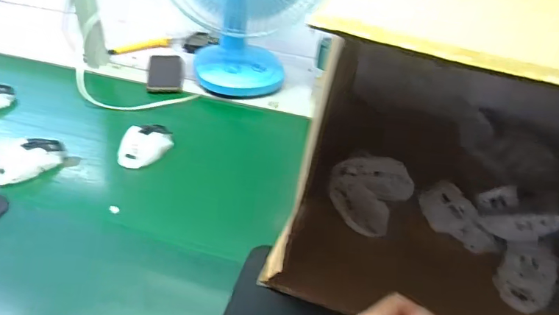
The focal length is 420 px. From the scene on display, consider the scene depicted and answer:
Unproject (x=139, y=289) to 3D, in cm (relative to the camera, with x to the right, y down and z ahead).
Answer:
(-18.1, 17.1, 54.1)

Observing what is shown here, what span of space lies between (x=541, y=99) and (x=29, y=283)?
0.85 meters

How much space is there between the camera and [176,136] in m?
0.87

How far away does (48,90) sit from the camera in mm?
874

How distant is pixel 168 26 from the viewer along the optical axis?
1212 mm

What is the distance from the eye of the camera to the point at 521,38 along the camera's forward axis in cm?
48.1

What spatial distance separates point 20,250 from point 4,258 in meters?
0.02

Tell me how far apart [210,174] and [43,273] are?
38.1cm

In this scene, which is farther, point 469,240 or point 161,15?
point 161,15

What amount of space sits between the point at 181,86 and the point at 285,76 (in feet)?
0.74

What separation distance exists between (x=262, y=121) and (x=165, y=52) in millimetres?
368

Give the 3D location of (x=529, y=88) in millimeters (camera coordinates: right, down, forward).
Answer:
(454, -125, 761)

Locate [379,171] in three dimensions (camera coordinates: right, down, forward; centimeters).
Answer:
(16.2, 2.2, 67.6)

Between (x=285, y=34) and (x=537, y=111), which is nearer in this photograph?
(x=537, y=111)

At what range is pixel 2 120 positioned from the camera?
2.668 ft

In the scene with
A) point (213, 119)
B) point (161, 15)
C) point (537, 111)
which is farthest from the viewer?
point (161, 15)

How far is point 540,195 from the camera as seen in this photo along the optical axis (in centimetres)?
69.5

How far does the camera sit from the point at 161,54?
104.6cm

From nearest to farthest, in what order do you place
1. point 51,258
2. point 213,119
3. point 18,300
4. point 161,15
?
point 18,300 < point 51,258 < point 213,119 < point 161,15

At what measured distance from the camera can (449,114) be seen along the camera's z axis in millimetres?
846

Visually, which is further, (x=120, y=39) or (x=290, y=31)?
(x=120, y=39)

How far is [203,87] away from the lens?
0.90 m

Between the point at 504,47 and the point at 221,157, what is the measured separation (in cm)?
55.2
